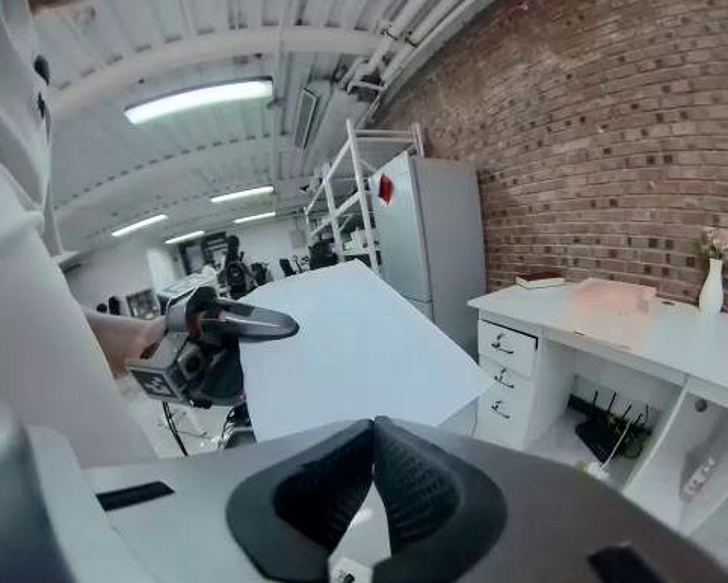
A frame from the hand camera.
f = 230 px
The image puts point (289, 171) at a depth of 4.51 m.
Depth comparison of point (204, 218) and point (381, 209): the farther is point (204, 218).
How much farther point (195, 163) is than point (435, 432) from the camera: 3.06 m.
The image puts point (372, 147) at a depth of 1.84 m.
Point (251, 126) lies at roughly 2.72 m from the camera.
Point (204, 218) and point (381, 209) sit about 4.69 m from each other.
